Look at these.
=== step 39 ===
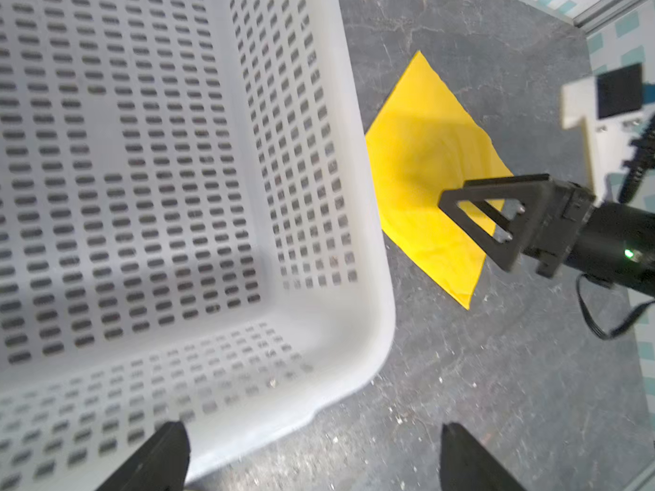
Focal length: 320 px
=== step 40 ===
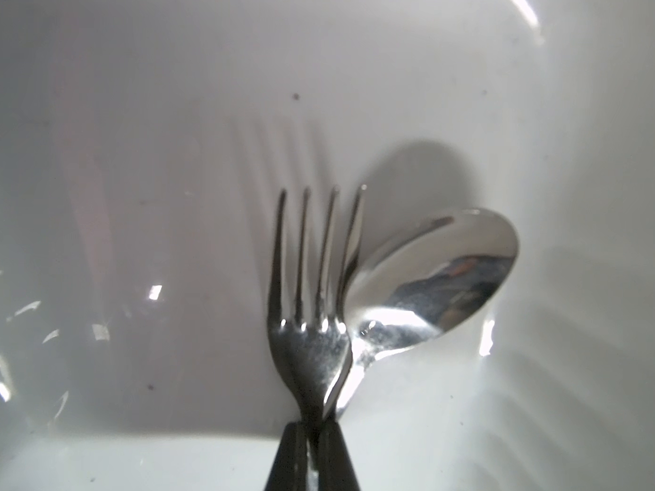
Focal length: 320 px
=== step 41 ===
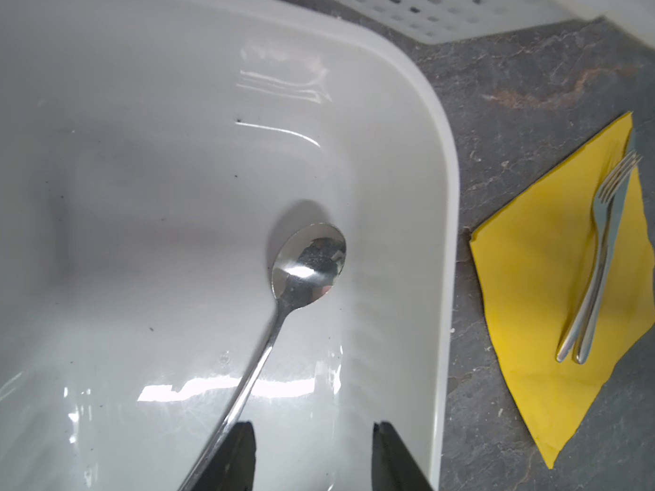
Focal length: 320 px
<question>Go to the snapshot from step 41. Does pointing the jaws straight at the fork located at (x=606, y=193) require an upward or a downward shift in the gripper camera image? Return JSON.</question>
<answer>{"answer": "up"}</answer>
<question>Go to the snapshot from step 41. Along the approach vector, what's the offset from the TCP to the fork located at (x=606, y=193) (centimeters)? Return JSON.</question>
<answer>{"answer_cm": 19.2}</answer>
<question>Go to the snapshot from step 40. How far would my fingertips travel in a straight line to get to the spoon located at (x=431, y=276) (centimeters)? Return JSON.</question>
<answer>{"answer_cm": 6.0}</answer>
